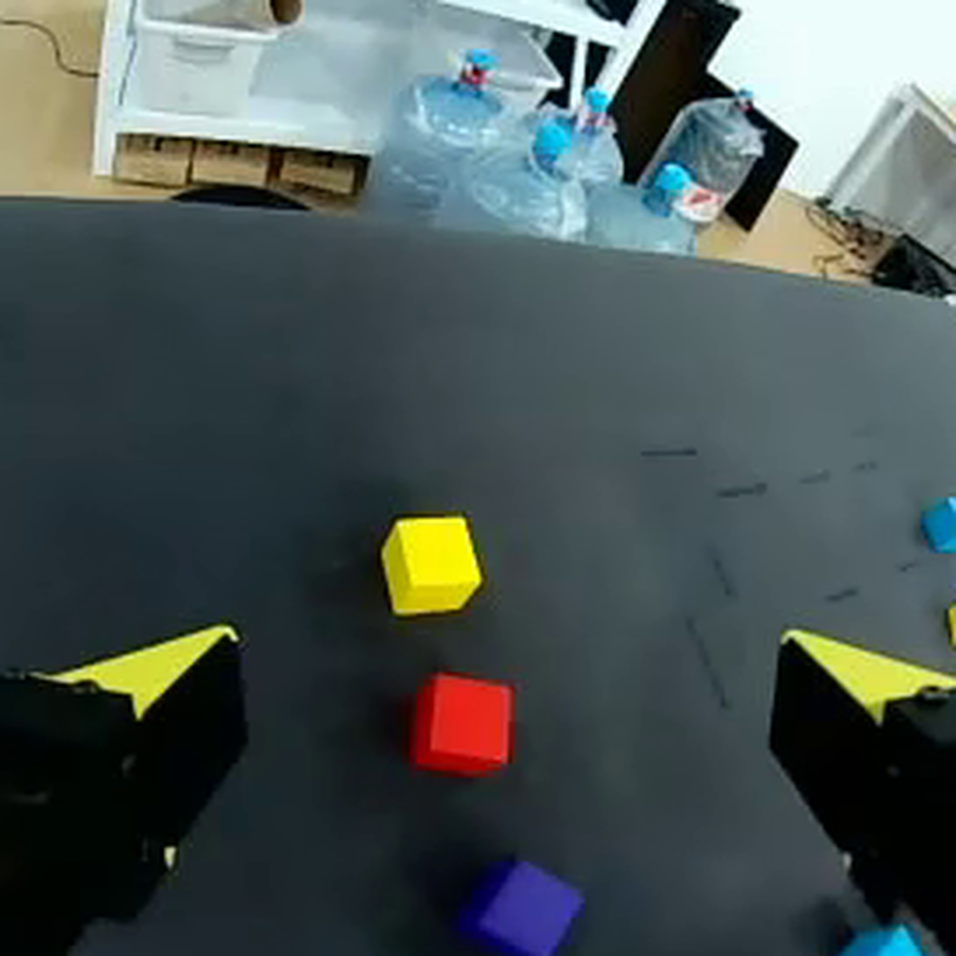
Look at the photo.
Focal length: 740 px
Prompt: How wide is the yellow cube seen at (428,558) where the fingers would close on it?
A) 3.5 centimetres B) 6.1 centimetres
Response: A)

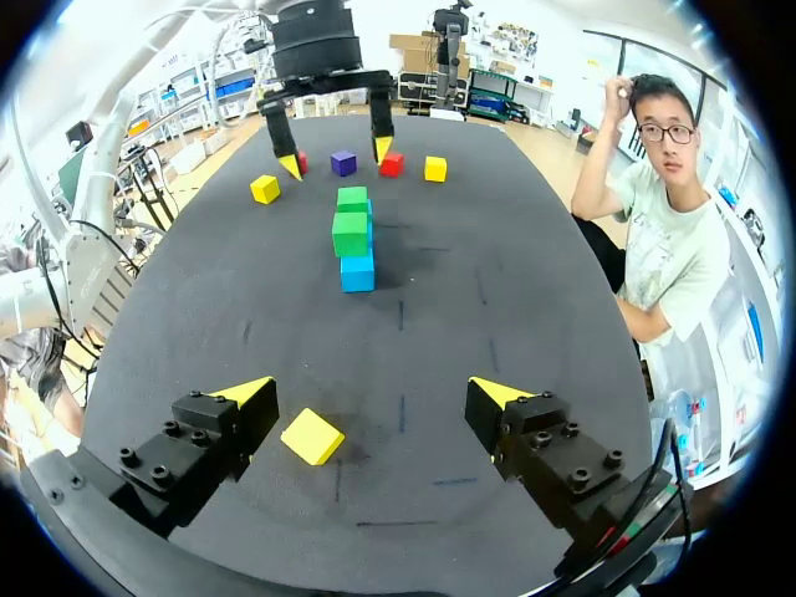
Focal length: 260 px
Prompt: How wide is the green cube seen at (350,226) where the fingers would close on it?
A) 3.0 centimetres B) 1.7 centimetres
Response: A)

